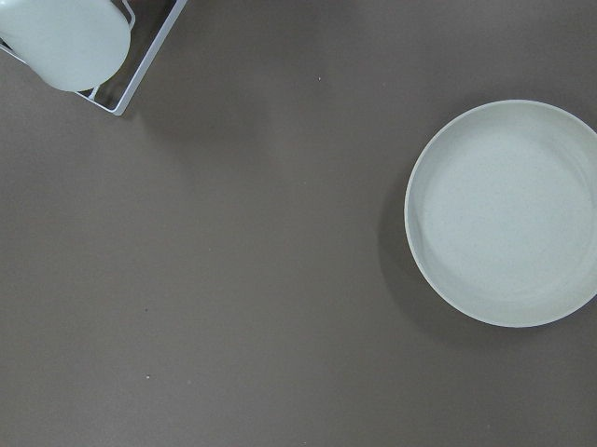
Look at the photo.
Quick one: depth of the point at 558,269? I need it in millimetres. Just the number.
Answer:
398
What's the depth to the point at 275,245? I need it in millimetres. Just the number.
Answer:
399
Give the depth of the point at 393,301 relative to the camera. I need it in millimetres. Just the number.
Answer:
402
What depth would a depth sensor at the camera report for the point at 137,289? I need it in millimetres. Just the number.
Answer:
398
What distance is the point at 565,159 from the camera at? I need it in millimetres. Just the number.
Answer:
397
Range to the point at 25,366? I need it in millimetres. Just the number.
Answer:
397
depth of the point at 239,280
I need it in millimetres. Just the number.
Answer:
399
